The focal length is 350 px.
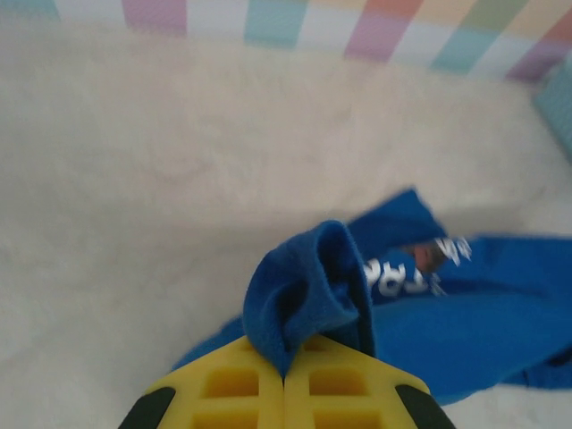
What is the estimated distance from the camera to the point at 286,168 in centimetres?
47.1

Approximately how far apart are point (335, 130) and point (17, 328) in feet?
1.46

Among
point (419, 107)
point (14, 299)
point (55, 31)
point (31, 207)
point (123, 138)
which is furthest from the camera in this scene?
point (419, 107)

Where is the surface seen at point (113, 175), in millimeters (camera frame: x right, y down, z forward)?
(-197, -47, 410)

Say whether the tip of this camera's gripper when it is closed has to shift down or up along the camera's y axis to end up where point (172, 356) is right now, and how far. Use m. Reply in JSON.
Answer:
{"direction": "down", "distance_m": 0.103}

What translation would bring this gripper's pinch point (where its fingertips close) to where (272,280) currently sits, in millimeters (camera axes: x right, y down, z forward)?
(-3, -21, -16)

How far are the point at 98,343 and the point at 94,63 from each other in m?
0.37

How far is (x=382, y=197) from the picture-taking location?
1.596ft

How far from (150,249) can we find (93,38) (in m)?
0.33

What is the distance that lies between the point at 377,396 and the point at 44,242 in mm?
399

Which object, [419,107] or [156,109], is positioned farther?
[419,107]

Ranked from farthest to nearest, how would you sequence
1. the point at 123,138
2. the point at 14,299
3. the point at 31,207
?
the point at 123,138, the point at 31,207, the point at 14,299

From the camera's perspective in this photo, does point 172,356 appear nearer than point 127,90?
Yes

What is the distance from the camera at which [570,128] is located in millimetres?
608

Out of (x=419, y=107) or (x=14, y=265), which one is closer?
(x=14, y=265)

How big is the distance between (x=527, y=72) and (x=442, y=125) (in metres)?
0.28

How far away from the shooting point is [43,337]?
32.5 centimetres

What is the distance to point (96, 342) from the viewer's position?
333 mm

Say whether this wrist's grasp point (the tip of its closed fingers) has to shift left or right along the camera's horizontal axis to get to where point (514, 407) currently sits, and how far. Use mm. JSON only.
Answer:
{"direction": "right", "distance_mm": 268}

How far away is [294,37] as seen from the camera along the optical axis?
1.850 ft

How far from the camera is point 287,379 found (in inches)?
2.60

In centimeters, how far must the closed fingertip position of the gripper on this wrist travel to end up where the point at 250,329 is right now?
2.1

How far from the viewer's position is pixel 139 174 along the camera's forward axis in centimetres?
41.9

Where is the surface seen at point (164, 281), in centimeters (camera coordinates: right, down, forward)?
(-12.4, 7.0, 37.2)

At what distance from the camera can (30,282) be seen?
342mm

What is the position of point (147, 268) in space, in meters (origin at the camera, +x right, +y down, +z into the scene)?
(-0.143, 0.057, 0.374)
